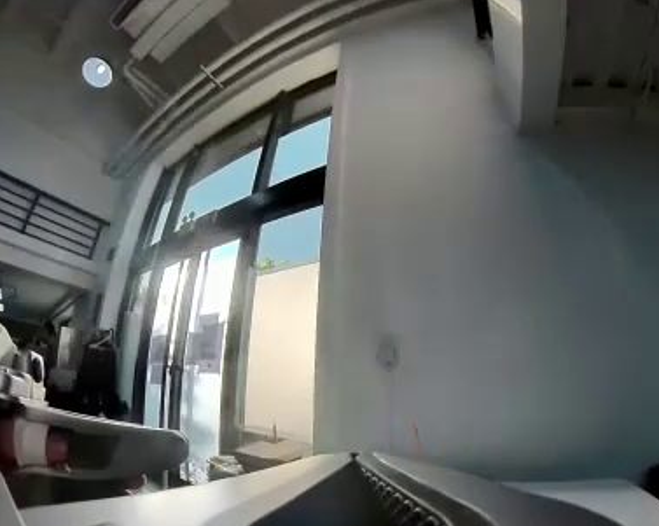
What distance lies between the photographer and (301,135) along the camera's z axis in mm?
2791

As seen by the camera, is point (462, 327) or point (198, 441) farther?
point (198, 441)

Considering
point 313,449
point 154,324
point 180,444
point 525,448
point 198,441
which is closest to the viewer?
point 180,444

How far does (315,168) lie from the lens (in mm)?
2373

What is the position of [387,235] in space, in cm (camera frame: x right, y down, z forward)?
(28.5, -14.5, 131.9)

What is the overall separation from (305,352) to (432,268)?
38.71 inches

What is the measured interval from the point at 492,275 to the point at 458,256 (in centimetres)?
16.9

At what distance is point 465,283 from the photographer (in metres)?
1.02

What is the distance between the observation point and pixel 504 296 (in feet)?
3.01

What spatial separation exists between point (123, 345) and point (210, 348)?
207.7 centimetres

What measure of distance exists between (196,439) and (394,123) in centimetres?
282.4

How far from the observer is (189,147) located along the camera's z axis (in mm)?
4213

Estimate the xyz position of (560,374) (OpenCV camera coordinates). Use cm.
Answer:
(84.0, 36.8, 68.6)

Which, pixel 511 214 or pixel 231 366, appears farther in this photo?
pixel 231 366

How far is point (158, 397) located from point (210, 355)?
0.94 metres

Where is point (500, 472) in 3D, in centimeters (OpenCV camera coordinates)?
(61.7, 73.4, 63.3)

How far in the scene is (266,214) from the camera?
93.96 inches

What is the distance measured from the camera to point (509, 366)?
0.80 meters

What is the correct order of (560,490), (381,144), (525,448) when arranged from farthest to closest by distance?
(381,144) > (525,448) > (560,490)

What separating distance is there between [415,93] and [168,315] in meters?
2.99

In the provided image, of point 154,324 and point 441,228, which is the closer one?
point 441,228

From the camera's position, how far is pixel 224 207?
2692 mm

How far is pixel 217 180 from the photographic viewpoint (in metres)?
3.27
